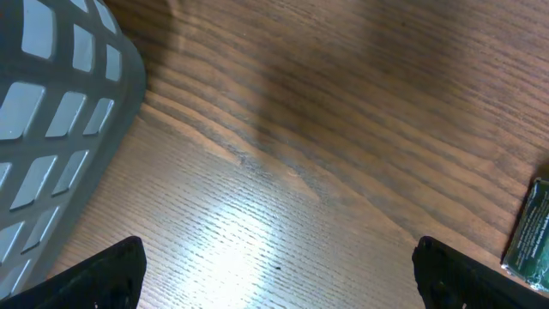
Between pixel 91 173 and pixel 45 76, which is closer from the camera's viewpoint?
pixel 45 76

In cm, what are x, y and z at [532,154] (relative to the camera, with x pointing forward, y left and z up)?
(17.8, -16.5, 0.0)

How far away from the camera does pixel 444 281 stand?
7.8cm

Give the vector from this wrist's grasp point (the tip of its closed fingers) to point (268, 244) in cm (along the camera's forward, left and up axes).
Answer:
(10.4, 0.6, -3.0)

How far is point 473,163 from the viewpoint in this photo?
182mm

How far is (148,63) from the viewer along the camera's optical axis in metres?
0.202

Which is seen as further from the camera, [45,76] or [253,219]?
[253,219]

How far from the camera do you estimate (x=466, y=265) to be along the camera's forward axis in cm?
7.1

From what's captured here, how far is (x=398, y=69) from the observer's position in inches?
7.25

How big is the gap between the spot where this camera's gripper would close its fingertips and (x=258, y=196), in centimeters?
10.4

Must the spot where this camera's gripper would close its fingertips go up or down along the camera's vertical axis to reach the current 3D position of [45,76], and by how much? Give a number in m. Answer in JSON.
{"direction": "up", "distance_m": 0.064}

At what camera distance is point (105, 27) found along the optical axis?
142mm

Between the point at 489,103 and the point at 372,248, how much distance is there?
0.122 metres

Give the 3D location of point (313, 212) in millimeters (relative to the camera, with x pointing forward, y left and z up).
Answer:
(195, -25, -40)

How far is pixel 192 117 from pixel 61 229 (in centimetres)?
12.1

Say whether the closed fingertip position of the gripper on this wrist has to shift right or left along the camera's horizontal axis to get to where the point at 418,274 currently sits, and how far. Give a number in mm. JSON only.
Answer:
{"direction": "right", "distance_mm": 49}

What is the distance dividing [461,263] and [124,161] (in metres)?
0.213

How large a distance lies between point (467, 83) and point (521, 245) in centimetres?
10.9

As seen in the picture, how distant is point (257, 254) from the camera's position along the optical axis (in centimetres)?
20.0

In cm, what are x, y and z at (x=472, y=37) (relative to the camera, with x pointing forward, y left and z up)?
(17.9, -12.6, 7.6)

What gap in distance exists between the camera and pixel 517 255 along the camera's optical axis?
176mm

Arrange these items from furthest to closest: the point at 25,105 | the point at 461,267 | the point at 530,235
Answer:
the point at 530,235, the point at 25,105, the point at 461,267

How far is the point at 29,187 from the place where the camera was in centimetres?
13.0

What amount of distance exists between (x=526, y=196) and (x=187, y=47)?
0.821ft

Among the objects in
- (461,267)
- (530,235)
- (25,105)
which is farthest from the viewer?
(530,235)

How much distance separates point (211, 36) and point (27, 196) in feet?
0.466

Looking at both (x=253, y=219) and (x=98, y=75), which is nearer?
(x=98, y=75)
